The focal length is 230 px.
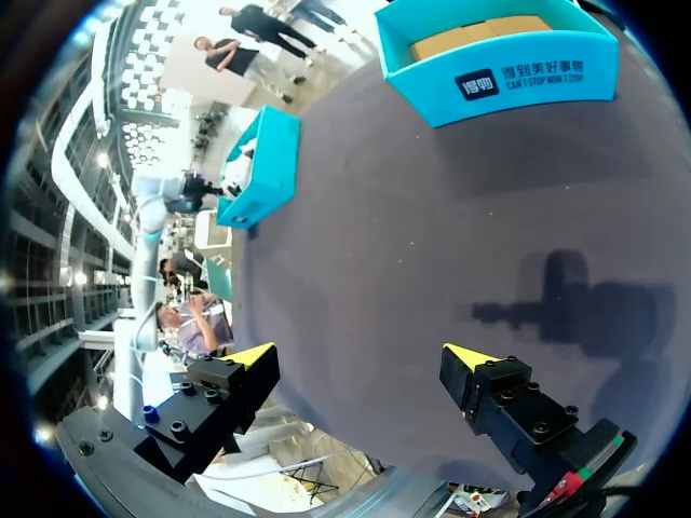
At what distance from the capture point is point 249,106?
12.544ft

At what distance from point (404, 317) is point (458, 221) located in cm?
17.3

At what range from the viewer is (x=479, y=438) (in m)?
0.244

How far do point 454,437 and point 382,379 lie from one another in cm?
17.3

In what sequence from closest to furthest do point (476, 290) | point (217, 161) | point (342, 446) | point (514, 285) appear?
1. point (514, 285)
2. point (476, 290)
3. point (342, 446)
4. point (217, 161)

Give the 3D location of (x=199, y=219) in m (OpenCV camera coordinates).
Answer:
(-1.795, -0.509, 2.032)

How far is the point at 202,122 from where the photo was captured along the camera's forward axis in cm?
438.8

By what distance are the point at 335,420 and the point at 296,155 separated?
732mm

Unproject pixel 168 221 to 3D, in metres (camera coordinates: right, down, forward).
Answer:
(-6.860, -1.561, 5.884)

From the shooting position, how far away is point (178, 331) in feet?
4.517

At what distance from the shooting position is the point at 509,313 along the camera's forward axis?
25.0 centimetres

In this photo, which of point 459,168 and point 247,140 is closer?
point 459,168

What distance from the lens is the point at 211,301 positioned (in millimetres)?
1622

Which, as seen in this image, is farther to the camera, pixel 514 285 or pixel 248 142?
pixel 248 142

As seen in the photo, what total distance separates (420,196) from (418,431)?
408mm

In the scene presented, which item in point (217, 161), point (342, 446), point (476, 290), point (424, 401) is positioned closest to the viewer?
point (476, 290)

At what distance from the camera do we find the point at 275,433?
151.7cm

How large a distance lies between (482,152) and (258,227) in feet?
2.379

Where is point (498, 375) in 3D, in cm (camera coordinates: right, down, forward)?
(5.2, 4.1, 6.6)

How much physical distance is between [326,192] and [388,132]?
19.7cm

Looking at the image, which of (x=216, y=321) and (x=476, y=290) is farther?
(x=216, y=321)

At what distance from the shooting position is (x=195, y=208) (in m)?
0.600

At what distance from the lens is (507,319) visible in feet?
0.820
